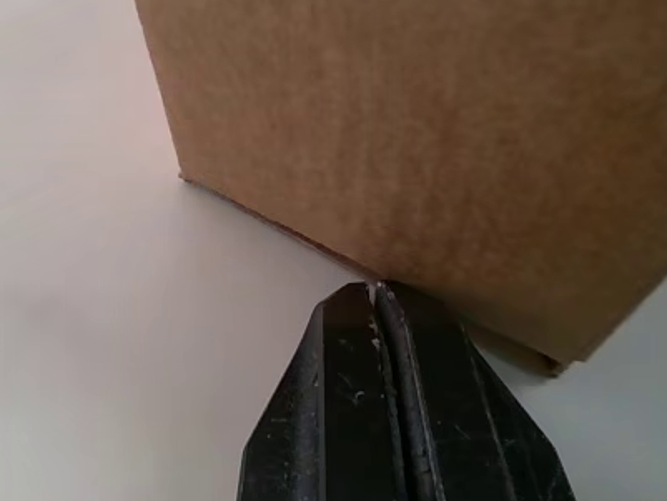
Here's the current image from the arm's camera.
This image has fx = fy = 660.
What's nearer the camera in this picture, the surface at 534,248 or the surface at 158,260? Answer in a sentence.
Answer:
The nearer to the camera, of the surface at 534,248 and the surface at 158,260, is the surface at 534,248.
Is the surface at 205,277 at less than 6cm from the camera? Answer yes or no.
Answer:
no
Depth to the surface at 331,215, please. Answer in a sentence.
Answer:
The distance from the camera to the surface at 331,215 is 9cm.
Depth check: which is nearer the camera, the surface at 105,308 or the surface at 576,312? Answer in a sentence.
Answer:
Measured from the camera, the closer of the surface at 105,308 and the surface at 576,312 is the surface at 576,312.
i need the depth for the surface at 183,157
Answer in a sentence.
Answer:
Seen from the camera, the surface at 183,157 lies at a depth of 11cm.
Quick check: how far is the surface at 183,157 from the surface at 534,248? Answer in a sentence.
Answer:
Going straight from the surface at 183,157 to the surface at 534,248 covers 6cm.
